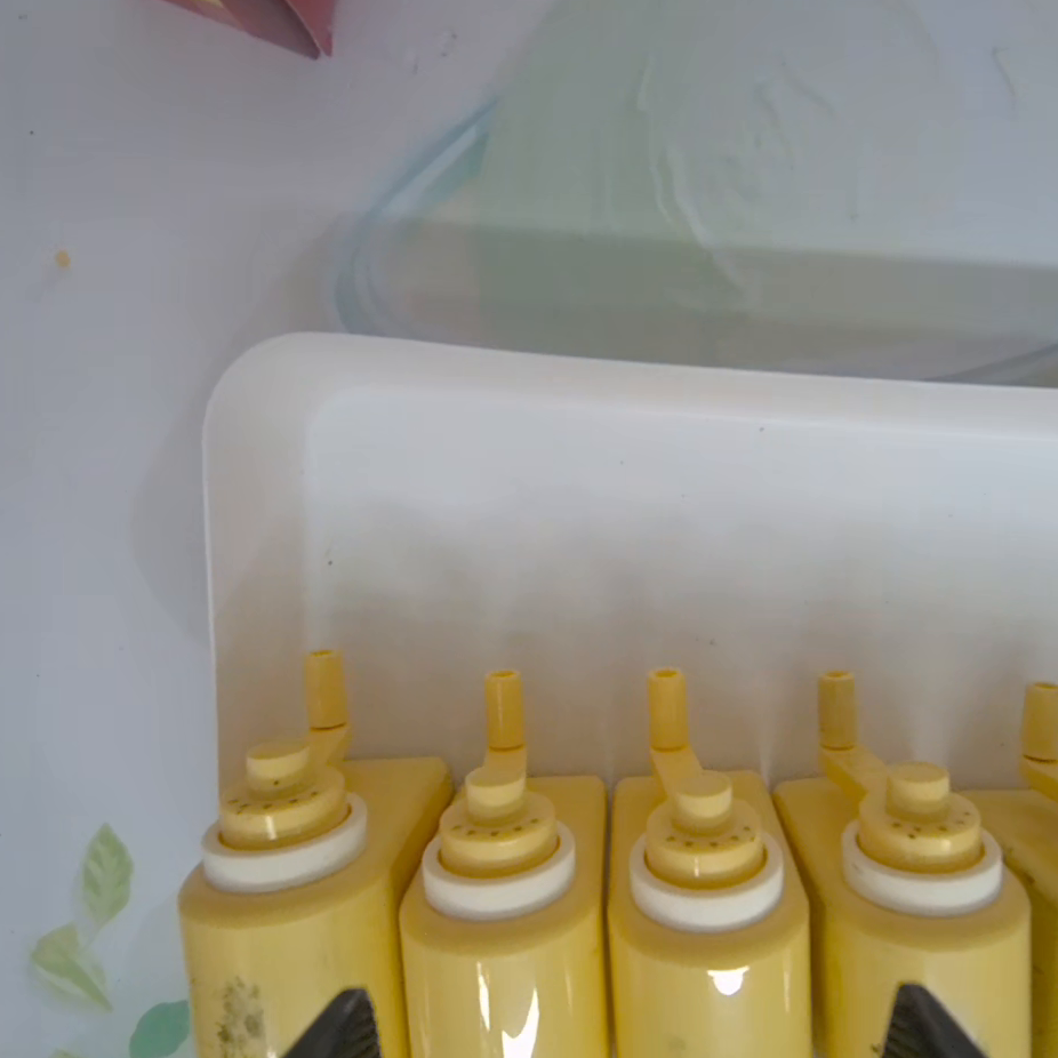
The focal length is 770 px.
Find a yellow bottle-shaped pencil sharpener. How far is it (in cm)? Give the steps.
Position in the image: (286, 905)
Edge pixels: (189, 877), (397, 907)
Size in pixels = sqrt((397 - 189)^2 + (907 - 877)^2) = 210 px
True size ≈ 4.5 cm
Depth = focal length * true size / size in pixels = 770 * 4.5 / 210 = 16.5 cm
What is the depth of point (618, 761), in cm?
24.3
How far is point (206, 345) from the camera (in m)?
0.224
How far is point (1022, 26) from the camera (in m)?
0.215
